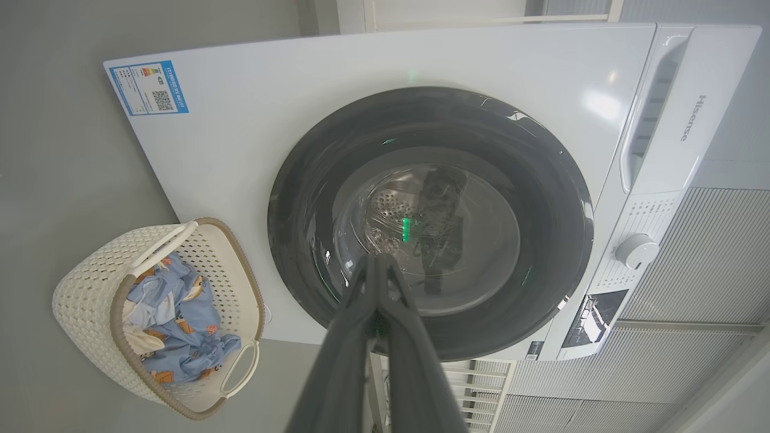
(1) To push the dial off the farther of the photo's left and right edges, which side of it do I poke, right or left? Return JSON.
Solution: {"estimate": "right"}
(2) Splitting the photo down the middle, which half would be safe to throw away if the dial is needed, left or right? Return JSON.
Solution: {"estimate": "left"}
